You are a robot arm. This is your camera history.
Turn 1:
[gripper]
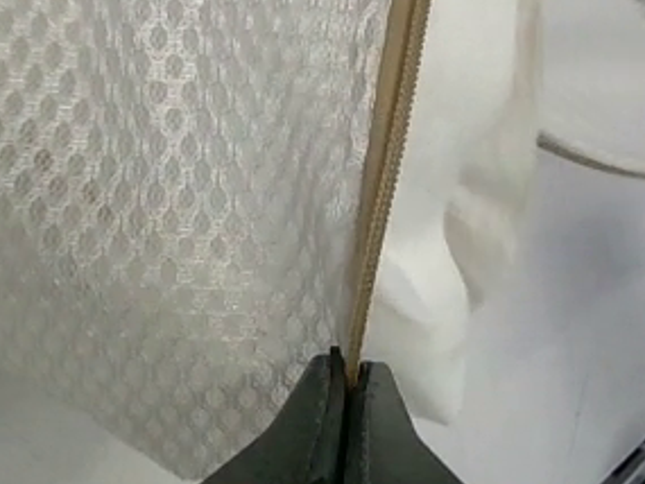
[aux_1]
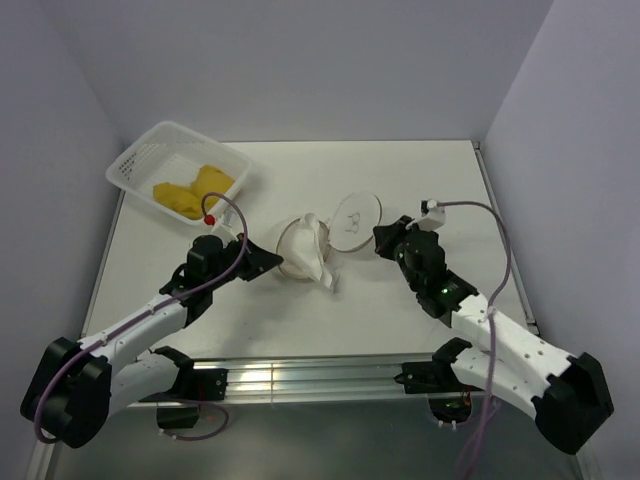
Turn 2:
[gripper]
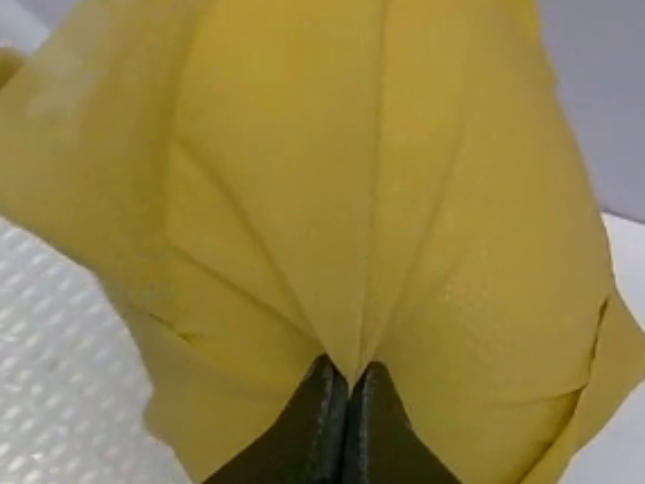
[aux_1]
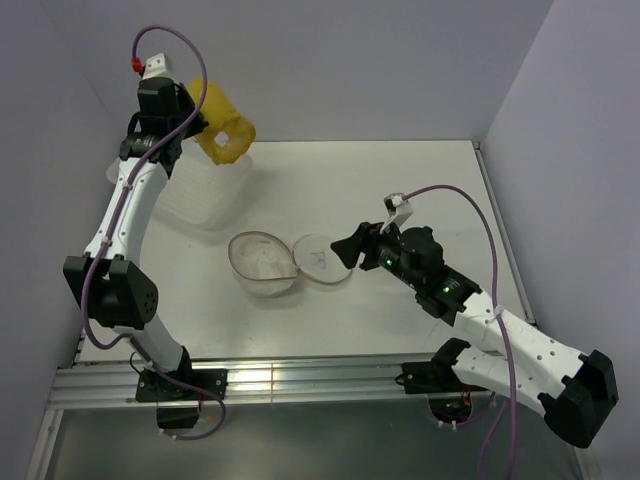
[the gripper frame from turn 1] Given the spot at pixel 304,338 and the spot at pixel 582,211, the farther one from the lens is the spot at pixel 582,211.
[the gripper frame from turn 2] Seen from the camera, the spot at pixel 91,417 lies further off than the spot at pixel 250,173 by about 0.289 m.
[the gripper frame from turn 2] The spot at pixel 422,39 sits 0.154 m from the camera.
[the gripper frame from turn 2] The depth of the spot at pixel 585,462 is 0.518 m.
